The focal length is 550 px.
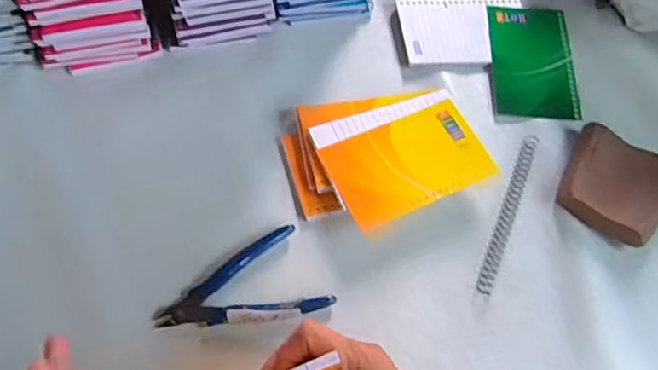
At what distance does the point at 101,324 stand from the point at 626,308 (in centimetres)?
39.7

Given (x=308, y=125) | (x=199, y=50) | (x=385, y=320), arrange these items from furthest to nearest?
(x=199, y=50), (x=308, y=125), (x=385, y=320)

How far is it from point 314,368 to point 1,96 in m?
0.369

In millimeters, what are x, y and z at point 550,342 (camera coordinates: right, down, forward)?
(166, 118, 415)

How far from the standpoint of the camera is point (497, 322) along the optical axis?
421 millimetres

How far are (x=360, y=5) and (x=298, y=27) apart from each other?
0.064 meters

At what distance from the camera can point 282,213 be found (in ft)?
1.468

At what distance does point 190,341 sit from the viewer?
1.295 ft

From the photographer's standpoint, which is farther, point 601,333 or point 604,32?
point 604,32

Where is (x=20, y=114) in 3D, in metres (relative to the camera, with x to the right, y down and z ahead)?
(-0.266, -0.060, 0.476)

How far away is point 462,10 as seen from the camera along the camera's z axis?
1.830ft

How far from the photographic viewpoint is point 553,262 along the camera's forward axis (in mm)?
441

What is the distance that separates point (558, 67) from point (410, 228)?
227mm

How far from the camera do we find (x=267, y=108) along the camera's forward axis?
0.498m

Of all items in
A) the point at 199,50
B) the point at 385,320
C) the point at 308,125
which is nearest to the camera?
the point at 385,320

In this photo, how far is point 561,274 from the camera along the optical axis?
0.437m

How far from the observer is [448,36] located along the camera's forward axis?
54.1 cm

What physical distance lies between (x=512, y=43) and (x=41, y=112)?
17.28 inches

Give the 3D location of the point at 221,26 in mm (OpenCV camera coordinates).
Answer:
(-100, -146, 511)

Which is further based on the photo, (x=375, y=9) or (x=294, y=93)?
(x=375, y=9)

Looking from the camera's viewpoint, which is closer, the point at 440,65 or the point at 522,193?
the point at 522,193

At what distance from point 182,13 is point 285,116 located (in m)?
0.127

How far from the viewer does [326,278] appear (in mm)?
426
